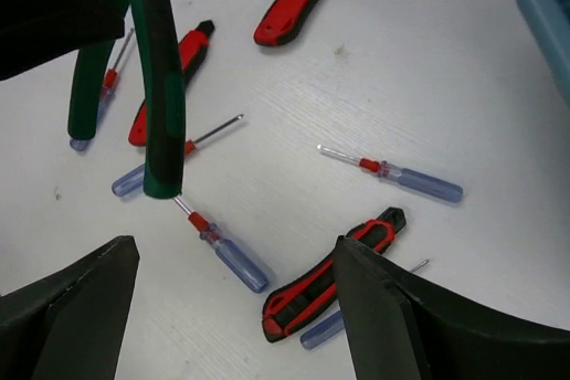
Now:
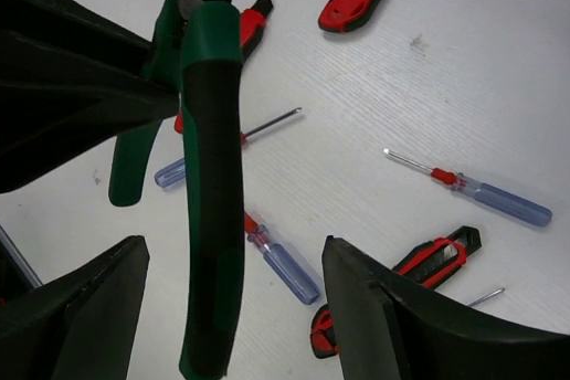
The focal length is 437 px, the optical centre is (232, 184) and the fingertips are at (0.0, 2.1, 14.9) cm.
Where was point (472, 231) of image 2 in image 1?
[397, 211]
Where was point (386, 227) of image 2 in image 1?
[323, 215]
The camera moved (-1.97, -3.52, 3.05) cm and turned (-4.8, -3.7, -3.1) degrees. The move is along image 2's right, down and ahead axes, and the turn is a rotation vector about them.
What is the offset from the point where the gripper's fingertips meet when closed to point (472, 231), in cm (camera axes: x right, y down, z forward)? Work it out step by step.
Same point in image 1: (397, 211)
Lens distortion: small
Corrected for the turn = (397, 211) rotated by (4.8, 3.7, 3.1) degrees = (429, 184)
Shift in y = 184 - 231 = -47 px
Pixels from centre = 184 - 184 = 0 px
Depth = (focal length * move down - pixels from centre * move ahead) / shift = (437 * (-3.52) - 0 * 3.05) / (-47) = (-1538.24 - 0) / (-47) = -1538.24 / (-47) = 32.7 cm
Right of the camera ~ 18.1 cm
Down from the camera ~ 3.5 cm
From the fingertips = (right, down, depth) - fingertips = (18.1, 3.5, 32.7) - (0.0, 2.1, 14.9) = (18.1, 1.4, 17.8) cm
Would closing now pinch that exact spot? no
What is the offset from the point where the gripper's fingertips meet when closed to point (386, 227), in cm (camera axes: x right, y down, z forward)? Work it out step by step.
Same point in image 1: (323, 215)
Lens distortion: small
Corrected for the turn = (323, 215) rotated by (4.8, 3.7, 3.1) degrees = (352, 184)
Shift in y = 184 - 227 = -43 px
Pixels from centre = 184 - 184 = 0 px
Depth = (focal length * move down - pixels from centre * move ahead) / shift = (437 * (-3.52) - 0 * 3.05) / (-43) = (-1538.24 - 0) / (-43) = -1538.24 / (-43) = 35.8 cm
Right of the camera = (x - centre x) * depth / focal length = (386 - 232) * 35.8 / 437 = 12.6 cm
Down from the camera = (y - centre y) * depth / focal length = (227 - 184) * 35.8 / 437 = 3.5 cm
From the fingertips = (right, down, depth) - fingertips = (12.6, 3.5, 35.8) - (0.0, 2.1, 14.9) = (12.6, 1.4, 20.9) cm
Would closing now pinch that exact spot? no
